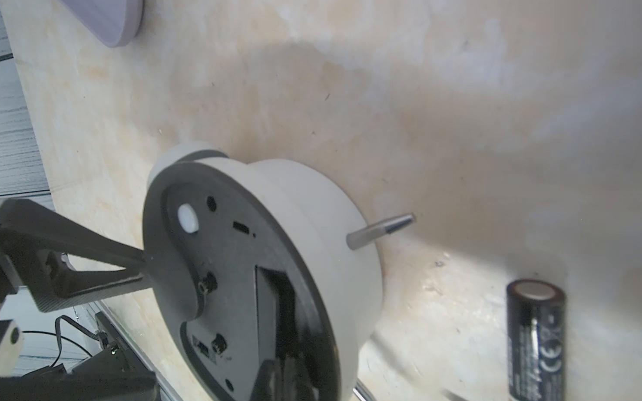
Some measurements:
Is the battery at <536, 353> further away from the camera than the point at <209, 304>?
nope
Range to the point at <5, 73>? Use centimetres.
around 39.2 centimetres
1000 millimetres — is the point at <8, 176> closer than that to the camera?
yep
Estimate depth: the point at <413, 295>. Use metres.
around 0.127 metres
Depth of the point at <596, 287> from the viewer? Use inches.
around 3.7 inches
